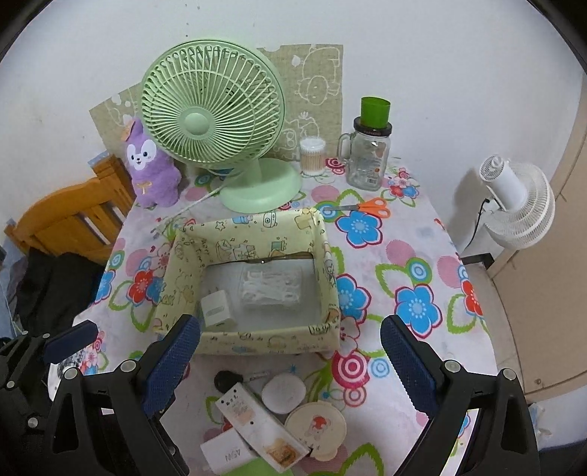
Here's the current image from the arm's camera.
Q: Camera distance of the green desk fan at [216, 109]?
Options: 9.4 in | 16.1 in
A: 9.4 in
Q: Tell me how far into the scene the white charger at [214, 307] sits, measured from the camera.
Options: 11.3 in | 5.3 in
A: 11.3 in
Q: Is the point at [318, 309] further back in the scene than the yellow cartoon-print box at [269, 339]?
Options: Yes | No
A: Yes
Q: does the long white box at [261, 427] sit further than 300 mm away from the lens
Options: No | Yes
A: No
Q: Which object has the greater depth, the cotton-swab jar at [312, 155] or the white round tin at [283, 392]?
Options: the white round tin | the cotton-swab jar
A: the cotton-swab jar
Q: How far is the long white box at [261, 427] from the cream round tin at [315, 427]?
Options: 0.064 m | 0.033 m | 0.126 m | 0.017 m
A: 0.064 m
